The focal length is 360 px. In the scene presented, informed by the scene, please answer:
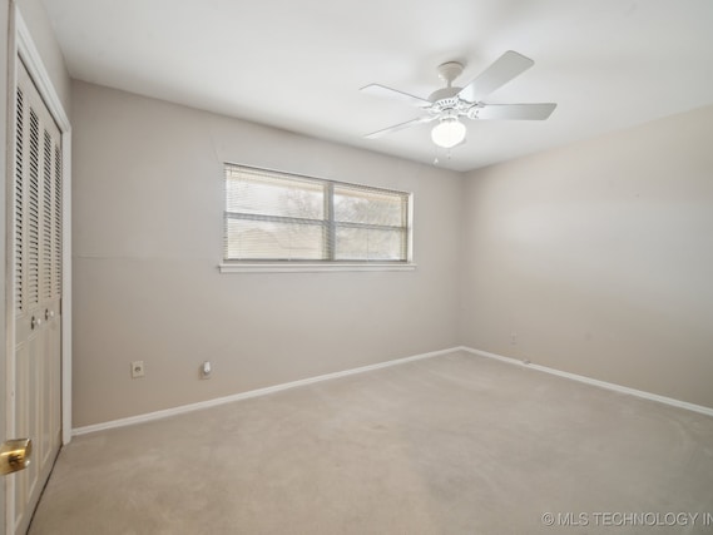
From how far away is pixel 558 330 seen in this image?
370cm

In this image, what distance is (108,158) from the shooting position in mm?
2557

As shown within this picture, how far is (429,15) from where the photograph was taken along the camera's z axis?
1799 millimetres

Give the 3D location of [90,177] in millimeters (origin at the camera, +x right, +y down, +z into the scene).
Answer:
(-1821, -619, 2507)

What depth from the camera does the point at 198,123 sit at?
9.51 feet

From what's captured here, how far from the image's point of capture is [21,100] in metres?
1.47

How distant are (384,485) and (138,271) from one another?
223cm

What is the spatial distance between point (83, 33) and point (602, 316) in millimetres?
4450

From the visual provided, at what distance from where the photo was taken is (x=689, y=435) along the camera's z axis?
7.77ft

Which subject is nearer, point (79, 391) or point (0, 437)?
point (0, 437)

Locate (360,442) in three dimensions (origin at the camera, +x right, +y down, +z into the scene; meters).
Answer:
(0.03, 1.15, 2.34)

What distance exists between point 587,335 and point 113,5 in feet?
14.2

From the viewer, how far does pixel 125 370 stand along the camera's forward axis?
2.63 metres

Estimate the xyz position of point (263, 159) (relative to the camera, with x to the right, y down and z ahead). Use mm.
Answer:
(-826, -963, 3212)

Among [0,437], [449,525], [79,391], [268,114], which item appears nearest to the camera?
[0,437]

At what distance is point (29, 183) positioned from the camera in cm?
162

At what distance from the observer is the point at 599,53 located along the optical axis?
2.05 m

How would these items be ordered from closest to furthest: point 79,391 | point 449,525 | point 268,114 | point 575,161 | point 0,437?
point 0,437
point 449,525
point 79,391
point 268,114
point 575,161

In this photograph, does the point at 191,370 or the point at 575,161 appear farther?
the point at 575,161

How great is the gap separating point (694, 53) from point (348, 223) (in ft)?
9.38

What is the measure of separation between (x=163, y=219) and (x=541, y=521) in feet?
9.89

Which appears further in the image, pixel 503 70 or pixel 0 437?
pixel 503 70

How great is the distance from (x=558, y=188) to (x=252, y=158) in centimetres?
309
